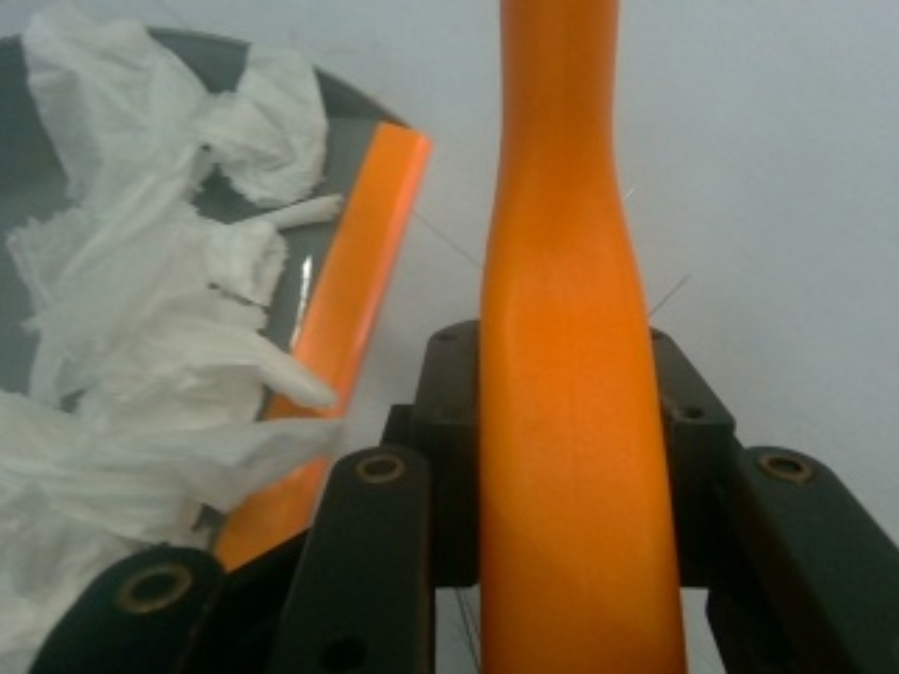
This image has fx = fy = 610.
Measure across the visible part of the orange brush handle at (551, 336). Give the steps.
True size ≈ 2.3 cm
Endpoints: (481, 336), (647, 336)
Apparent size = 647 - 481 = 166 px
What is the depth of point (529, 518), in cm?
7.1
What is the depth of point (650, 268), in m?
0.170
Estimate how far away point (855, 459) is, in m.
0.145
